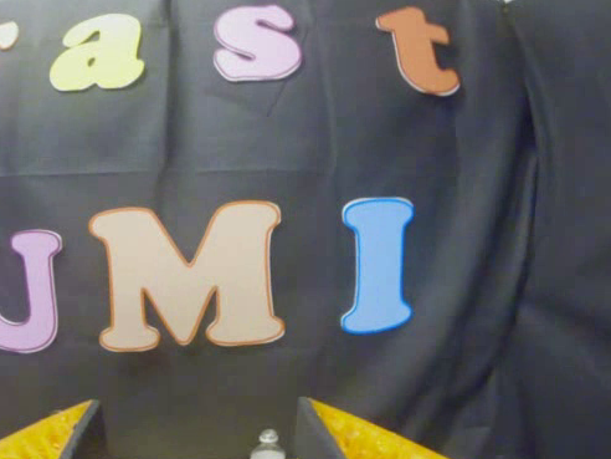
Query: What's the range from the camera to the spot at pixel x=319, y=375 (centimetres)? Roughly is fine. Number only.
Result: 82
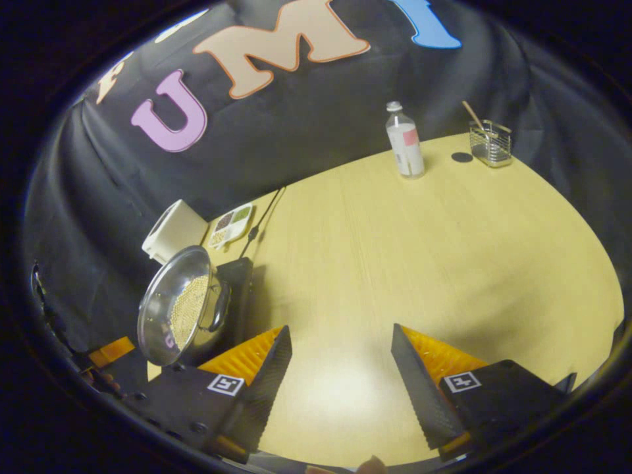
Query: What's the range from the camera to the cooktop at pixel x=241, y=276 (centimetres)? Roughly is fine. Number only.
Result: 37
